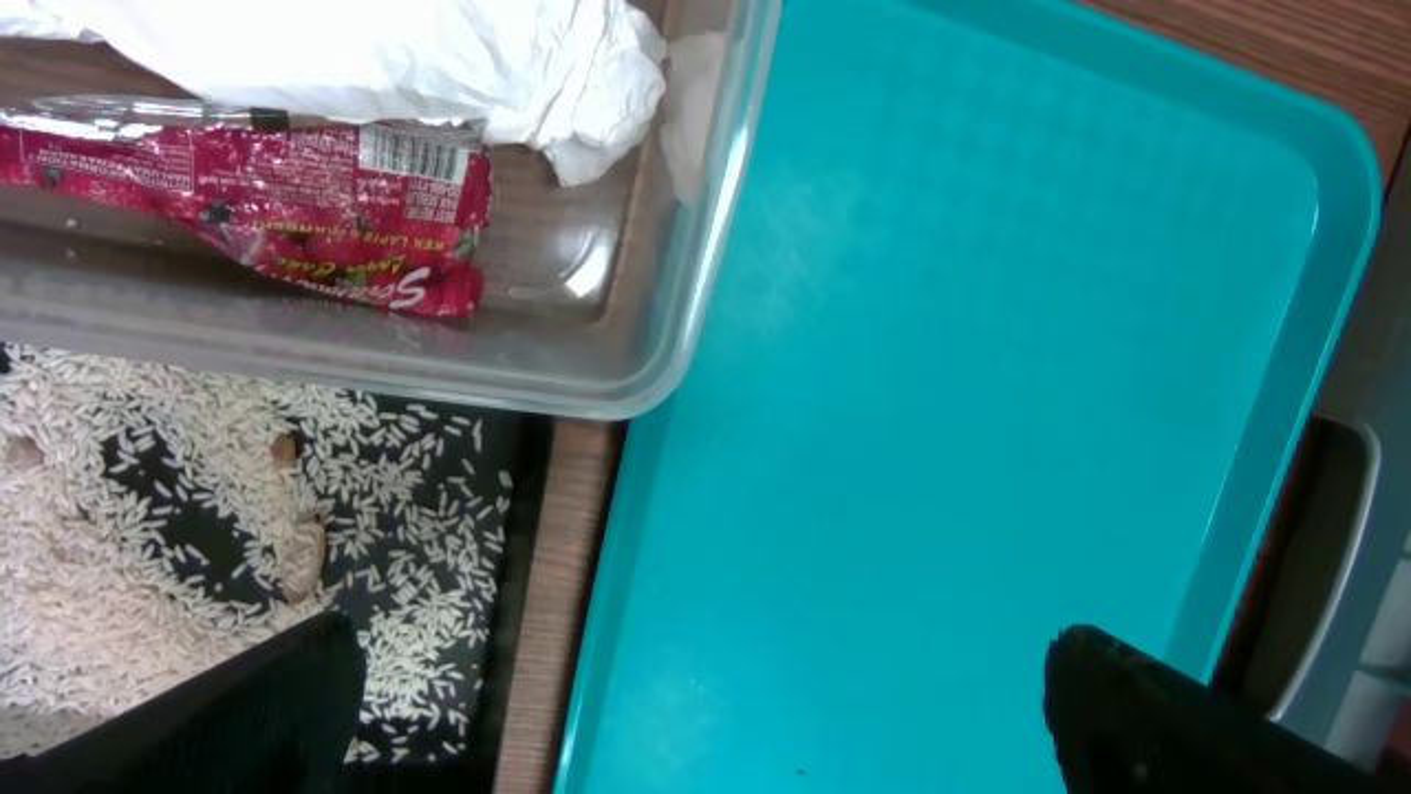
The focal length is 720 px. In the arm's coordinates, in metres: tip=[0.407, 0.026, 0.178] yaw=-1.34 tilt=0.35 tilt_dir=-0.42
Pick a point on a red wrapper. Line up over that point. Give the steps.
Red wrapper: pixel (345, 208)
Spot straight below the gripper: (600, 406)
Offset right in the image ≈ -0.080 m
Offset up in the image ≈ 0.070 m
Image right, in the arm's axes = (cos(yaw), sin(yaw)) = (cos(-1.34), sin(-1.34)) = (0.229, -0.973)
Image up, in the arm's axes = (-sin(yaw), cos(yaw)) = (0.973, 0.229)
Move = offset right × image right + offset up × image up = -0.080 × (0.229, -0.973) + 0.070 × (0.973, 0.229) = (0.050, 0.094) m
New position = tip + move = (0.407, 0.026) + (0.050, 0.094) = (0.457, 0.120) m
Distance to move = √(0.050² + 0.094²) = 0.106 m
Lined up before moving (within 0.02 m)? 0.106 ≥ 0.02, so no
